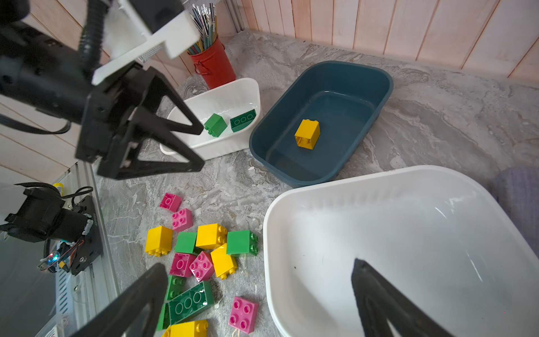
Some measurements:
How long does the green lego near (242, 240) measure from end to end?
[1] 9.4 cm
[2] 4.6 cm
2

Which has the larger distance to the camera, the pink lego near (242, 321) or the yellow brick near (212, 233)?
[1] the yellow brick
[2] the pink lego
1

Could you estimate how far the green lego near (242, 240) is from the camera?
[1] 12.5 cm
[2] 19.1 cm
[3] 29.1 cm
3

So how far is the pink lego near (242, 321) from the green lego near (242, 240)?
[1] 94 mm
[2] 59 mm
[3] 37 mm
1

